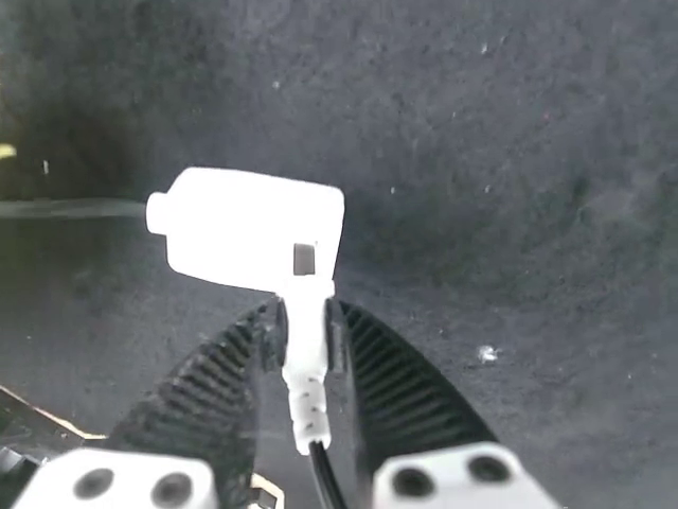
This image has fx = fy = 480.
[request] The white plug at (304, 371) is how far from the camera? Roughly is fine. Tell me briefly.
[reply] Approximately 119 mm.
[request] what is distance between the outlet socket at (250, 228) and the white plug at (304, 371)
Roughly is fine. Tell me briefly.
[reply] 41 mm
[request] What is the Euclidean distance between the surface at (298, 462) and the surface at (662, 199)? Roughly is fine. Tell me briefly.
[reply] The distance is about 190 mm.
